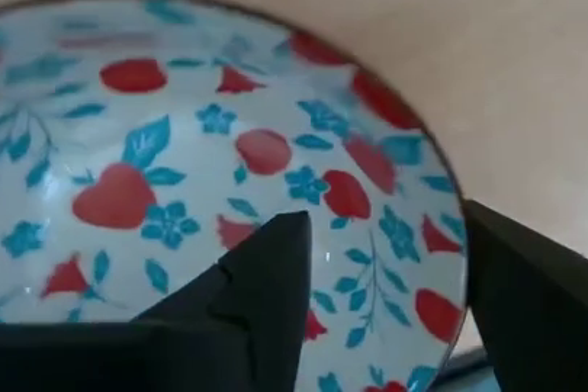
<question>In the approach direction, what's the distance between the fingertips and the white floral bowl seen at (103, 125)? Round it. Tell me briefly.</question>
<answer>Estimated 1 inch.</answer>
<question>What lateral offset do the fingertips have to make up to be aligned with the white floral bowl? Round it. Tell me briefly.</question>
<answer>That's 3 inches to the left.</answer>
